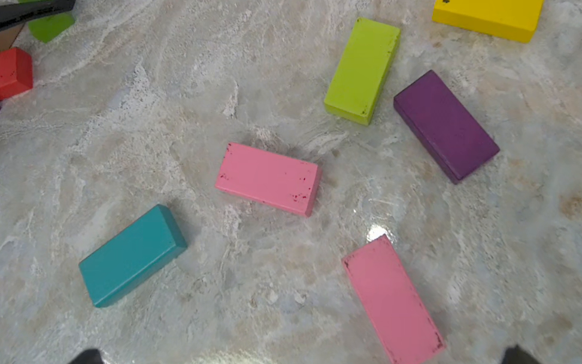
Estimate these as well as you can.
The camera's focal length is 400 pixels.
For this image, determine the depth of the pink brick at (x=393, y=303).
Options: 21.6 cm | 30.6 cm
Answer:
21.6 cm
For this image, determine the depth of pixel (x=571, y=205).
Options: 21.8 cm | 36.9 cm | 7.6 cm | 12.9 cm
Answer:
21.8 cm
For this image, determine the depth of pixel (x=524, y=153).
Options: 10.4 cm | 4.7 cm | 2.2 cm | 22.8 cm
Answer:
22.8 cm
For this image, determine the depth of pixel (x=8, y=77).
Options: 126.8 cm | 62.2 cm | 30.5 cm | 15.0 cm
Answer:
30.5 cm
